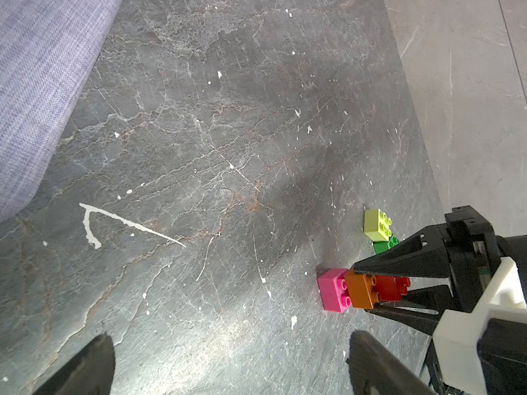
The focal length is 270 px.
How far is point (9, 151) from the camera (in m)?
0.105
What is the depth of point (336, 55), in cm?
40.5
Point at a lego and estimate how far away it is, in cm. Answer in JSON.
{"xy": [378, 222], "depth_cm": 35.4}
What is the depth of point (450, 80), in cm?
63.2
